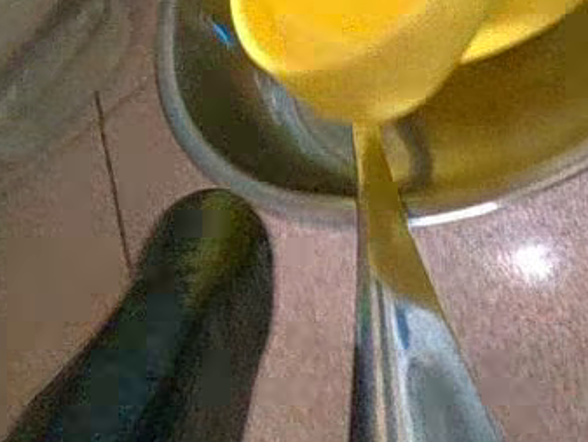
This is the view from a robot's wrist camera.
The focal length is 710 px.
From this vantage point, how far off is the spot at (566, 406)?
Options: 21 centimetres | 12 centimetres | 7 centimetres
12 centimetres
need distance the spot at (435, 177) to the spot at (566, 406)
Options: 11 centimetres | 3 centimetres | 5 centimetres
5 centimetres
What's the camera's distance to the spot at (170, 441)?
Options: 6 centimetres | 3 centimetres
6 centimetres
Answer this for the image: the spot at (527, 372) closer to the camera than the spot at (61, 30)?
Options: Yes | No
Yes
